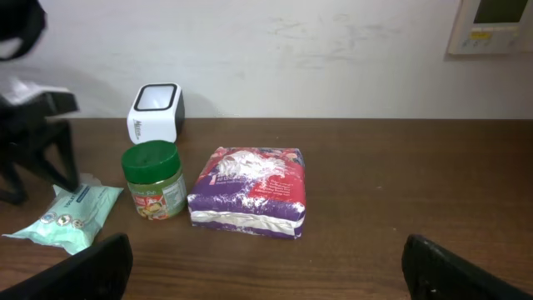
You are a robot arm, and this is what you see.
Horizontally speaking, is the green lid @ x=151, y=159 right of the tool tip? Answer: no
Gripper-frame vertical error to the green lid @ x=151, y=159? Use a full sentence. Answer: The up/down offset of the green lid @ x=151, y=159 from the tool axis, in gripper coordinates, is 0.069 metres down.
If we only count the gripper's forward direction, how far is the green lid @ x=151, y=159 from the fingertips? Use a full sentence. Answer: The along-axis distance from the fingertips to the green lid @ x=151, y=159 works out to 0.205 metres.
